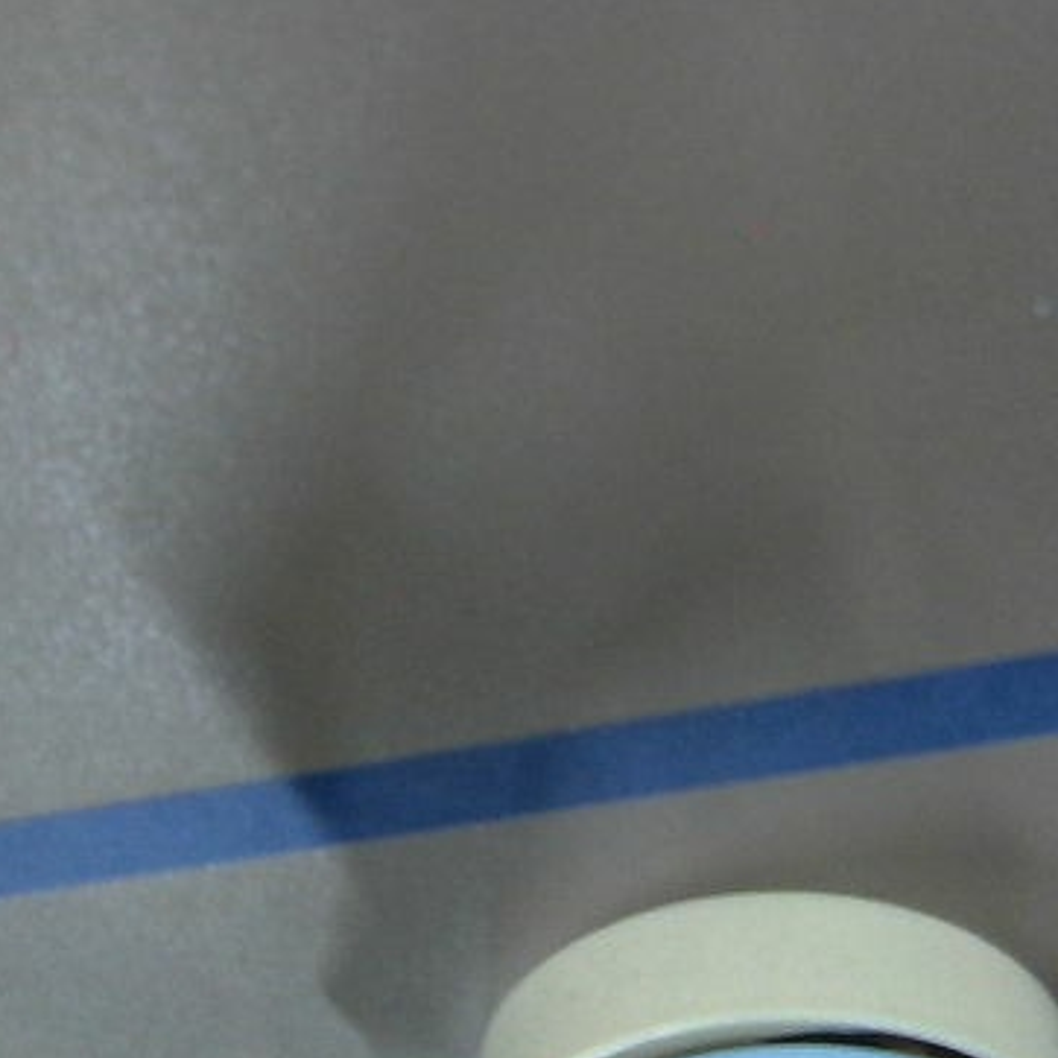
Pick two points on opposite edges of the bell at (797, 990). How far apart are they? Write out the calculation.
Real size: about 5.8 cm
Opposite edges: (510, 990), (1047, 990)
Size in the image = 1047 - 510 = 537 px
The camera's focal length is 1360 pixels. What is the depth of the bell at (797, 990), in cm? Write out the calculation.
Depth = focal length * real size / size in the image = 1360 * 5.8 / 537 = 14.7 cm
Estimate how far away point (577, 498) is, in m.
0.12
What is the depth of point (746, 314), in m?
0.11
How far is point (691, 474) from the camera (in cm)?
12.3
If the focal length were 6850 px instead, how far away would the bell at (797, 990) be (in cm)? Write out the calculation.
Depth = focal length * real size / size in the image = 6850 * 5.8 / 537 = 74.0 cm
